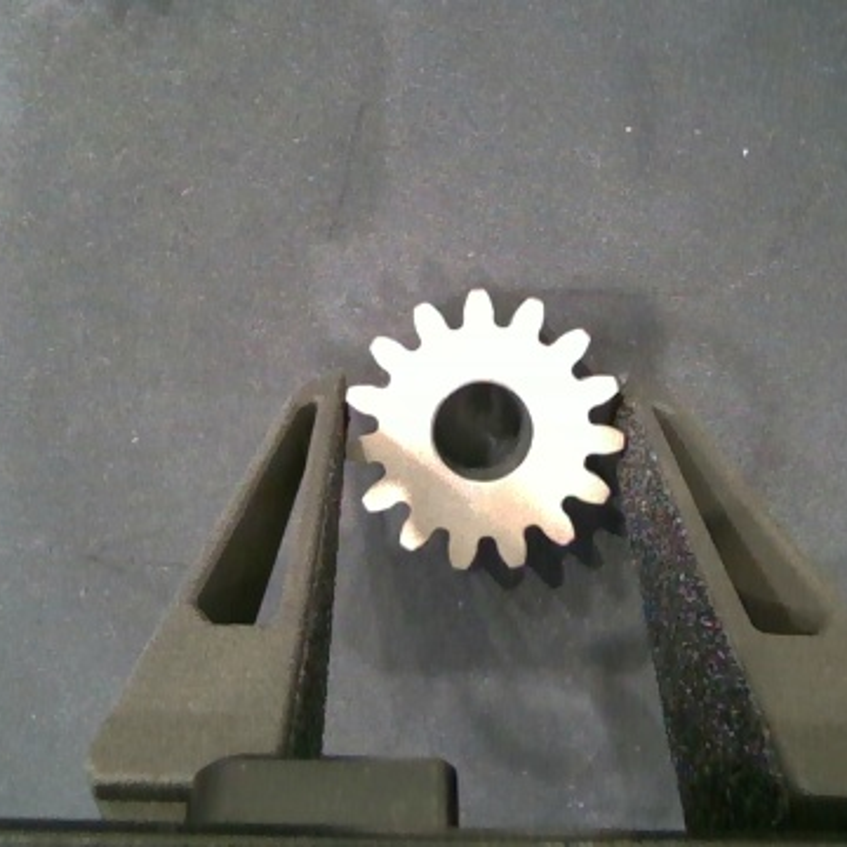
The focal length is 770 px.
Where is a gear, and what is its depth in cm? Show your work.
Pixel: (525, 434)
Edge pixels: (467, 298), (510, 565)
Size in pixels = √((510 - 467)² + (565 - 298)²) = 270 px
Physical size ≈ 4.2 cm
Distance from the camera = focal length × physical size / size in pixels = 770 × 4.2 / 270 = 12.0 cm
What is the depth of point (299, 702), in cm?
7.0
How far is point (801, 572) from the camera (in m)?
0.083
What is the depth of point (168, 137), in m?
0.138
